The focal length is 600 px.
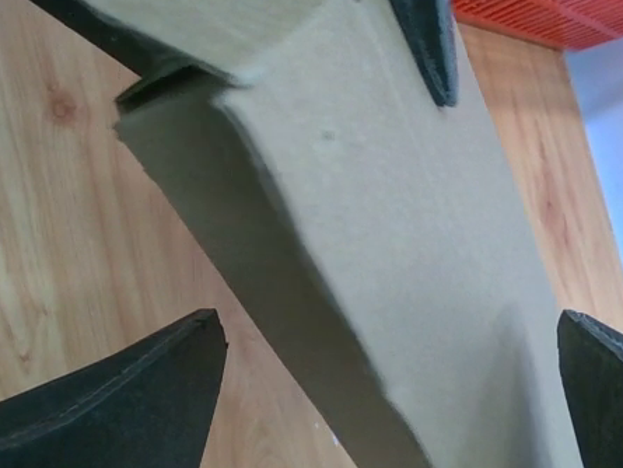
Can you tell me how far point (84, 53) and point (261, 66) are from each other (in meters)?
0.228

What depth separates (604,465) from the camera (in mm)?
110

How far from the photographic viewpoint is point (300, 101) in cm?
7.7

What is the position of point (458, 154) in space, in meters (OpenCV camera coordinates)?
(0.034, -0.018, 0.136)

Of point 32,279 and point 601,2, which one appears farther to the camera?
point 601,2

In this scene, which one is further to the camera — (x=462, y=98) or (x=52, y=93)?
(x=52, y=93)

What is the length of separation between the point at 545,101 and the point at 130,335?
50.4 centimetres

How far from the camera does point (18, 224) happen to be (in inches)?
9.30

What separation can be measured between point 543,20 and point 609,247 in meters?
0.263

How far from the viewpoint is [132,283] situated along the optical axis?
0.851 feet

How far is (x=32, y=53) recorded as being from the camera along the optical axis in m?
0.257

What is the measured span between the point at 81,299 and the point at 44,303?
1.4cm

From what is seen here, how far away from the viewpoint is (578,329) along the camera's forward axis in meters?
0.127

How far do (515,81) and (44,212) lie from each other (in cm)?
46.2

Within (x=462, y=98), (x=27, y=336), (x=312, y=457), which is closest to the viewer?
(x=462, y=98)

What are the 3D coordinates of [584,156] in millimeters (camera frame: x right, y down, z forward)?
(310, -89, 648)

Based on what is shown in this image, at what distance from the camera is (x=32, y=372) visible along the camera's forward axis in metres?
0.226

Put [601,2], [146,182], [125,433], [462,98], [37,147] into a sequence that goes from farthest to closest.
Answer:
[601,2], [146,182], [37,147], [462,98], [125,433]

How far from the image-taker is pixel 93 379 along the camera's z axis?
0.341 feet

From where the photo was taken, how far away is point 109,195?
0.263 meters

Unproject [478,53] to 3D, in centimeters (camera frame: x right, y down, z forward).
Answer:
(14.9, -16.0, 52.2)

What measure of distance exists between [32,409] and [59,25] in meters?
0.217

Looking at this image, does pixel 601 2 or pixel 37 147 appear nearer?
pixel 37 147
